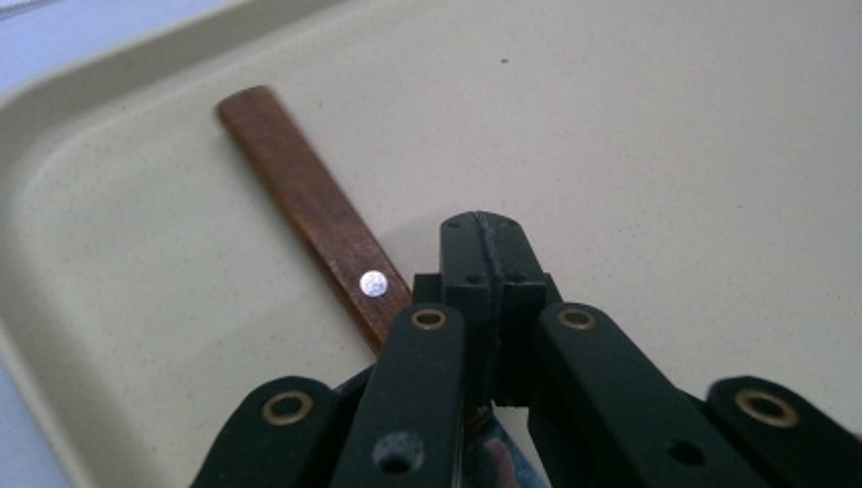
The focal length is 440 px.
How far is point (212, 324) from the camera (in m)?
0.100
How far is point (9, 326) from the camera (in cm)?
8.7
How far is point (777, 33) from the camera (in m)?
0.179
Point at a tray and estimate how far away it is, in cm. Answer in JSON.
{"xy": [645, 127], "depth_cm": 14.7}
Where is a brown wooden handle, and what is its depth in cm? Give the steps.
Location: (312, 202)
Edges: (295, 229), (344, 197)
Size in pixels = √((344 − 295)² + (229 − 197)²) = 59 px
Real size ≈ 1.4 cm
Depth = focal length × real size / size in pixels = 440 × 1.4 / 59 = 10.4 cm
